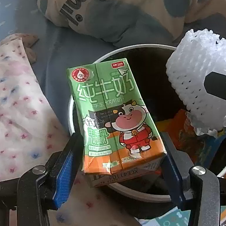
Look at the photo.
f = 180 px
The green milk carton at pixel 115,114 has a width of 4 centimetres.
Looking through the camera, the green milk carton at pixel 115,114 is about 11 centimetres away.
